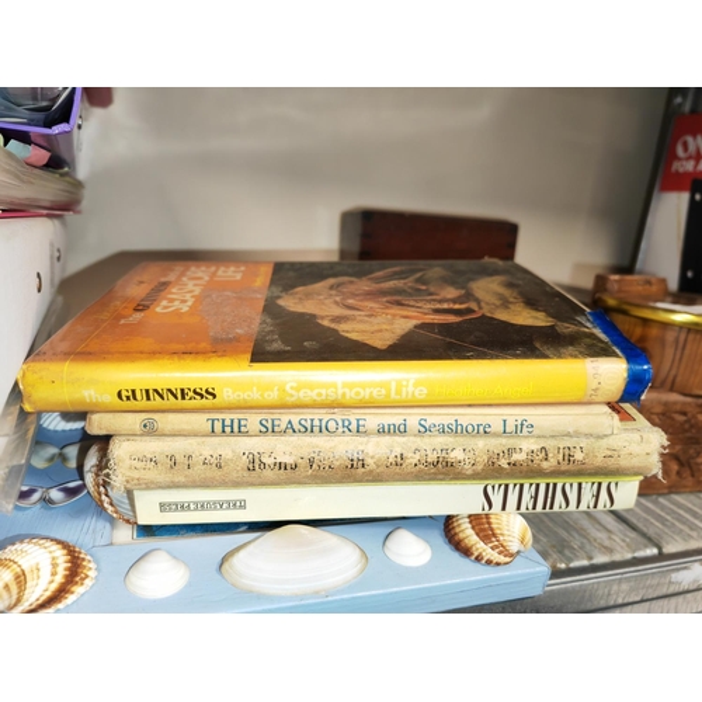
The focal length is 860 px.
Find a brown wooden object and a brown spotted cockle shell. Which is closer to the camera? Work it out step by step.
Brown wooden object: pixel (423, 236), depth ≈ 50.6 cm
Brown spotted cockle shell: pixel (489, 537), depth ≈ 33.8 cm
Comparison: 33.8 < 50.6
Closer to the camera: brown spotted cockle shell
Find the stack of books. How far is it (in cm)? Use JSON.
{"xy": [350, 395], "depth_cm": 31.0}
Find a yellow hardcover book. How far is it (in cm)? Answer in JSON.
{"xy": [333, 339], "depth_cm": 32.8}
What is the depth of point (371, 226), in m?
0.500
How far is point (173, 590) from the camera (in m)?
0.309
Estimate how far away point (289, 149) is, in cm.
49.7
